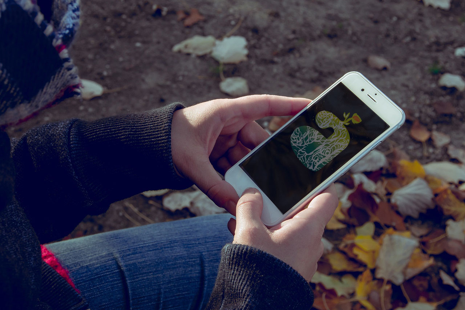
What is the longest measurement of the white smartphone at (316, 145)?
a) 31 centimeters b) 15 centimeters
b)
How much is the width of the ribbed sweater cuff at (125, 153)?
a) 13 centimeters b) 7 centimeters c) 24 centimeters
b)
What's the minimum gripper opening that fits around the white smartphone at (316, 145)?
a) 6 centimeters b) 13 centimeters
a)
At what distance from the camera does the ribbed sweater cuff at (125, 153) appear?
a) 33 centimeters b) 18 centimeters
a)
